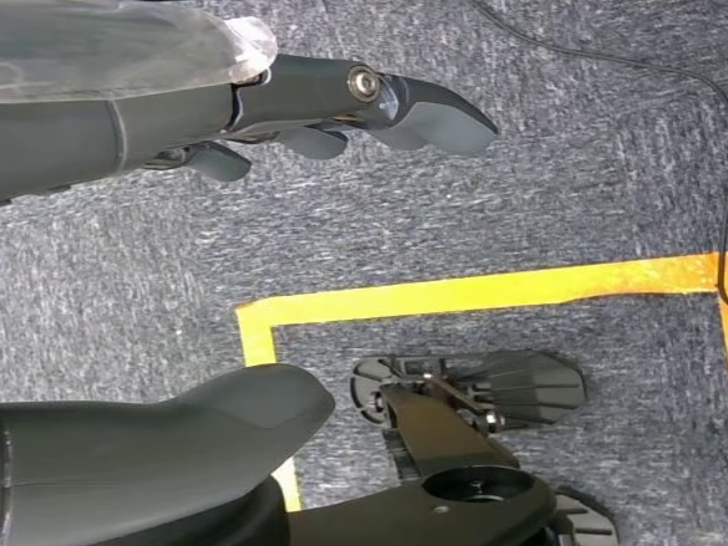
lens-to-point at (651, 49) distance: 18.6 inches
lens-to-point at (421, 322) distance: 22.6 inches
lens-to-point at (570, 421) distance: 21.9 inches
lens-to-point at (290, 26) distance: 21.3 inches
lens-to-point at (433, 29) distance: 20.0 inches
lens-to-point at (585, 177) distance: 19.7 inches
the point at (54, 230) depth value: 25.5 inches
